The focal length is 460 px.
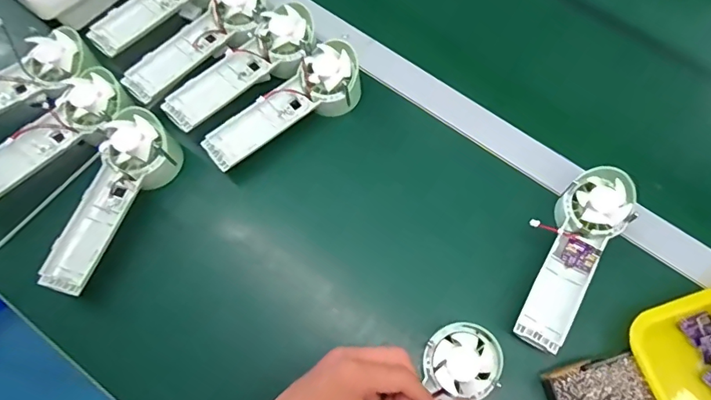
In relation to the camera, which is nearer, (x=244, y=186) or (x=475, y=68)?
(x=244, y=186)

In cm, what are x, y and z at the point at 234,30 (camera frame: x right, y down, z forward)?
(-12.7, -18.3, 52.8)

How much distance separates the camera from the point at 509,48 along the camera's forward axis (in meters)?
0.96

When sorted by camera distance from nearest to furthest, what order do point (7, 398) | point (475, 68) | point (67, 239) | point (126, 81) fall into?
point (67, 239) < point (126, 81) < point (475, 68) < point (7, 398)

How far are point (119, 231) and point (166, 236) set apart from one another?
0.04 m

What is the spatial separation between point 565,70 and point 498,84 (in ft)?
0.47

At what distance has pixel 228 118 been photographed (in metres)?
0.49

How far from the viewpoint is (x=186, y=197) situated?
0.49 meters

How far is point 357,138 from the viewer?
52.5 cm

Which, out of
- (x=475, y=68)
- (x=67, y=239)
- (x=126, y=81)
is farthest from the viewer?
(x=475, y=68)

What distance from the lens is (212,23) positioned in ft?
1.76

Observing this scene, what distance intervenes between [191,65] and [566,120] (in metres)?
0.80

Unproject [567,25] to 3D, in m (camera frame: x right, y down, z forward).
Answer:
(0.427, -0.350, 0.893)

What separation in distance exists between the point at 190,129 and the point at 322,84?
13.7 cm

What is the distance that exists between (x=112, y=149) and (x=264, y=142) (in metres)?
0.14

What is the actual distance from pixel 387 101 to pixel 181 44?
225 millimetres

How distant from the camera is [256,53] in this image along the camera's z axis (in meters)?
0.52

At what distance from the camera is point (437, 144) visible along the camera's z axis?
526 millimetres

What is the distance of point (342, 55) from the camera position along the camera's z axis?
479mm

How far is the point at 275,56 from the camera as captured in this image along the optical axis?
19.96 inches

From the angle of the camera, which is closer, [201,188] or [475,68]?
[201,188]

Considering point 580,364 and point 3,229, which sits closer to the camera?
point 580,364

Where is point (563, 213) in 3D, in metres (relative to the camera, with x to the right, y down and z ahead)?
(0.199, 0.012, 0.418)
